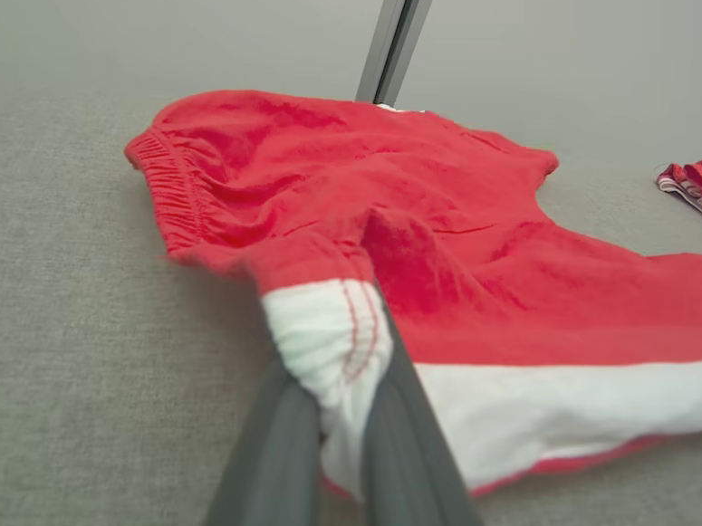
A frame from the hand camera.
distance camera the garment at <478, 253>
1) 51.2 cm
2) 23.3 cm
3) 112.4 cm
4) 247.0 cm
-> 2)
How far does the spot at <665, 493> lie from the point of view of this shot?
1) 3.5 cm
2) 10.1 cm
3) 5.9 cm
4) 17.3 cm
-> 4)
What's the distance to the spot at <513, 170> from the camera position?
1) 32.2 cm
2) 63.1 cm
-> 1)
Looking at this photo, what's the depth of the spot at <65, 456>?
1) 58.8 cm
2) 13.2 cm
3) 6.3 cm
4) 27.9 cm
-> 2)
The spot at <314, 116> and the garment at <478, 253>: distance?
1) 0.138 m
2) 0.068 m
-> 1)
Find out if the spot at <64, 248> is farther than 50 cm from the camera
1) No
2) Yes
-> 1)
